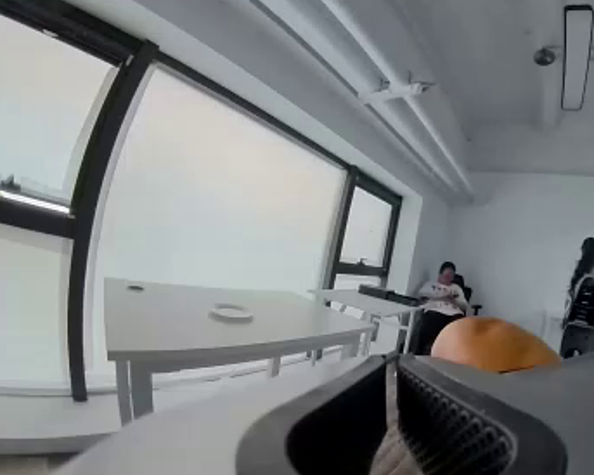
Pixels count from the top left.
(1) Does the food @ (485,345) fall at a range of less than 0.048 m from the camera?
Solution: no
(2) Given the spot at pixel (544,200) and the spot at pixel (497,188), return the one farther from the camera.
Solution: spot at pixel (497,188)
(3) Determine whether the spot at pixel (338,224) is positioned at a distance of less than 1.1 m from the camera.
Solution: no
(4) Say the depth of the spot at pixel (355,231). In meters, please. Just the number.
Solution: 2.36
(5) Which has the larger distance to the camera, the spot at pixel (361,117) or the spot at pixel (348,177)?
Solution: spot at pixel (348,177)
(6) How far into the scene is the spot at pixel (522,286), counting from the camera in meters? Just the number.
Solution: 2.25
